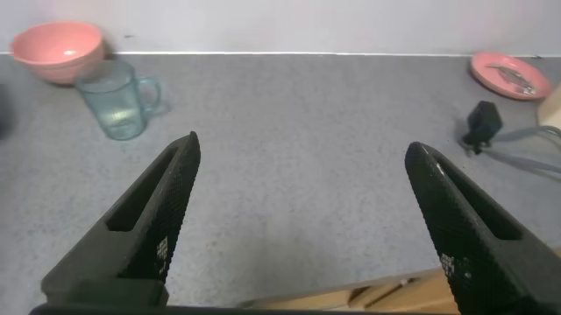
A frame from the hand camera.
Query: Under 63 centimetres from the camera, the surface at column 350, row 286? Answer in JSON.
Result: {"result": true}
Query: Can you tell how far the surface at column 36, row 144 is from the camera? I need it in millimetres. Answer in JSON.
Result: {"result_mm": 465}
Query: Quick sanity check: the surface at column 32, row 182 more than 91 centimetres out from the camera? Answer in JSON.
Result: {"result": false}
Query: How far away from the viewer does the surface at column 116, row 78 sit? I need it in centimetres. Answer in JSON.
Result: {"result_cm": 46.6}
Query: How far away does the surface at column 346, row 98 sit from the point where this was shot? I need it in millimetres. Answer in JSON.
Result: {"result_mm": 635}
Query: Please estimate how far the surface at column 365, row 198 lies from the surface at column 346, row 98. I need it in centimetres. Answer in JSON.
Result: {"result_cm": 25.9}
